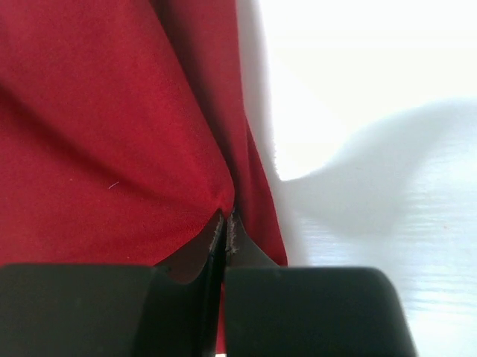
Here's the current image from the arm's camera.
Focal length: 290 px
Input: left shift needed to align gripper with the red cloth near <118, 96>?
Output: yes
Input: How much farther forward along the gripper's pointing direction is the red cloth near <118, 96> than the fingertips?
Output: 4.8 cm
